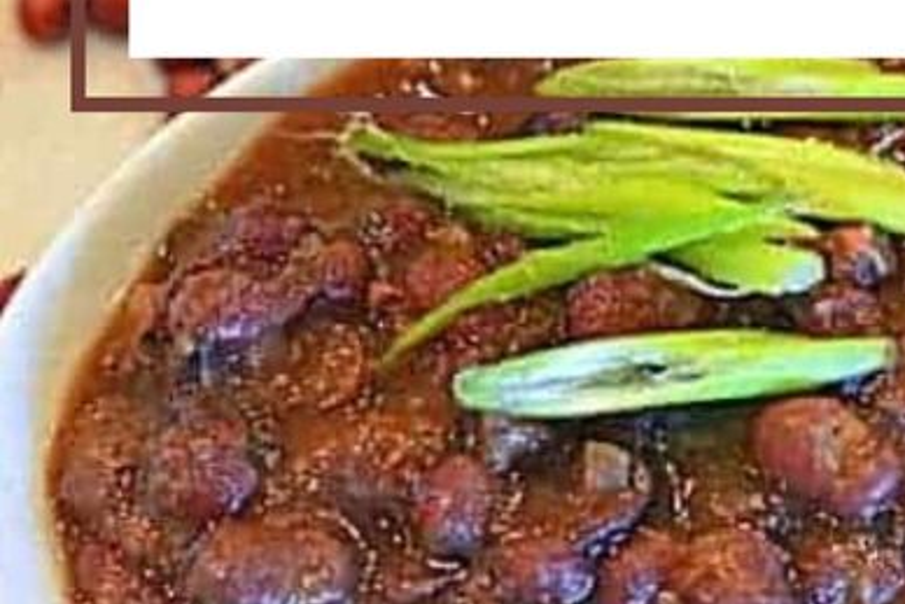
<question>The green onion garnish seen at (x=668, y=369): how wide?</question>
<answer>0.6 centimetres.</answer>
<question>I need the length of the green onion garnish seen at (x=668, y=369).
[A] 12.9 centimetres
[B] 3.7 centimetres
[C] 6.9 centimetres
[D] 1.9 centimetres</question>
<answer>[B]</answer>
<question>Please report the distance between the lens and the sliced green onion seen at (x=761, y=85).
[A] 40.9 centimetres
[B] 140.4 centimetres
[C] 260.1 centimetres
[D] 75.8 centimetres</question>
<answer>[A]</answer>
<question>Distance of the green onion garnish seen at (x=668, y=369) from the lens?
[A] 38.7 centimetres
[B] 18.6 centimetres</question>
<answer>[A]</answer>
